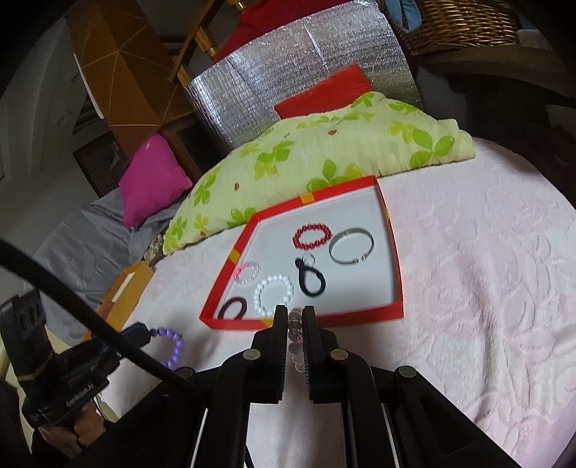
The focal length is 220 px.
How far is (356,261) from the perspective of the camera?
0.897 ft

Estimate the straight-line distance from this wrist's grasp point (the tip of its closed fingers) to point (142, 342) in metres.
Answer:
0.16

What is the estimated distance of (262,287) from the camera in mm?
322

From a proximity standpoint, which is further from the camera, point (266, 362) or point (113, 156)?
point (113, 156)

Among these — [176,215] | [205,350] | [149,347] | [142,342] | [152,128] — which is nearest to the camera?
[142,342]

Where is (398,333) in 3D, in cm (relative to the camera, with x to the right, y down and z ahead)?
(10.3, 7.7, 18.7)

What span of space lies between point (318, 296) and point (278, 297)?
0.193 ft

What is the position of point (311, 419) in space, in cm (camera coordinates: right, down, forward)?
(1.8, 15.3, 16.1)

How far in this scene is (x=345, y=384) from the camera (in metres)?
0.07

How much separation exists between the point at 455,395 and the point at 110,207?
4.371 feet

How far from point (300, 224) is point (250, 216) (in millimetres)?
166

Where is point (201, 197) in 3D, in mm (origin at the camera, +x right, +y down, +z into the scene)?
(-257, -157, 574)

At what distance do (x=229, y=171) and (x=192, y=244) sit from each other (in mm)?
252

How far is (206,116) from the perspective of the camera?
3.056 ft

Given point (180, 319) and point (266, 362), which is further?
point (180, 319)

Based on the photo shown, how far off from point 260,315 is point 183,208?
53.6 cm

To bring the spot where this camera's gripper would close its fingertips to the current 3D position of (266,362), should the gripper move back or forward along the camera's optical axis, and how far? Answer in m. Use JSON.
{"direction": "back", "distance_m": 0.052}

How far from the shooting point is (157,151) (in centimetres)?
78.3

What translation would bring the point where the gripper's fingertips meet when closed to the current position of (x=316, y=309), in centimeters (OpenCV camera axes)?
(2.7, 2.9, 12.2)

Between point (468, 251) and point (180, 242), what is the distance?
2.281ft

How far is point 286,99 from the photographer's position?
0.82 m

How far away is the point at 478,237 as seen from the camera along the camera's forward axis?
0.682ft

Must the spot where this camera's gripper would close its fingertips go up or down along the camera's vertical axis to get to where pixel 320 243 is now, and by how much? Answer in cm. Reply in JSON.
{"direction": "up", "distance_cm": 5.1}

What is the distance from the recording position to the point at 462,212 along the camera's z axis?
9.77 inches

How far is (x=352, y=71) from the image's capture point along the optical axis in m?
0.64

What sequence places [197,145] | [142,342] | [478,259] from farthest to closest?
[197,145]
[478,259]
[142,342]
